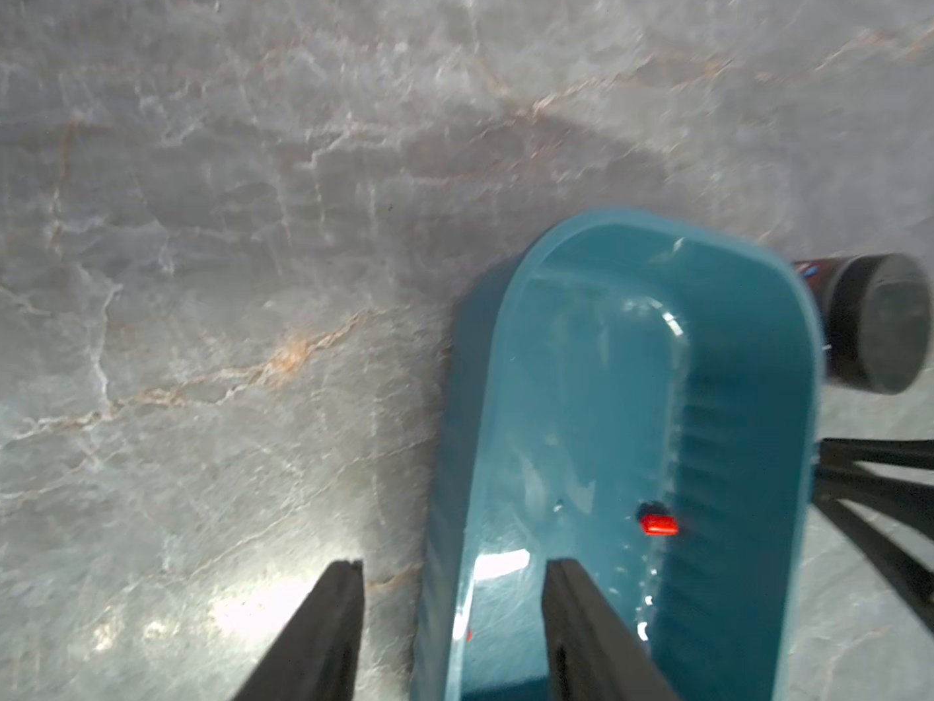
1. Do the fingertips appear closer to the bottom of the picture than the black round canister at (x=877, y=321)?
Yes.
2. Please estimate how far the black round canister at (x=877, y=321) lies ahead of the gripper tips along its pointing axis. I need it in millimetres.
140 millimetres.
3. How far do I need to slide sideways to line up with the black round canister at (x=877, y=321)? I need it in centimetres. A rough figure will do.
Right: 22 centimetres.
